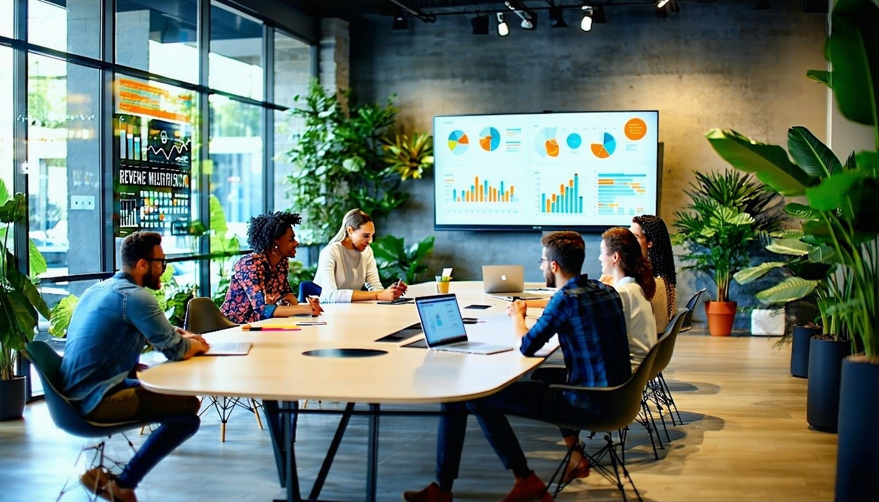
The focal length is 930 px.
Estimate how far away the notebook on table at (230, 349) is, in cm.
396.1
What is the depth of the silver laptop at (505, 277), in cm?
659.4
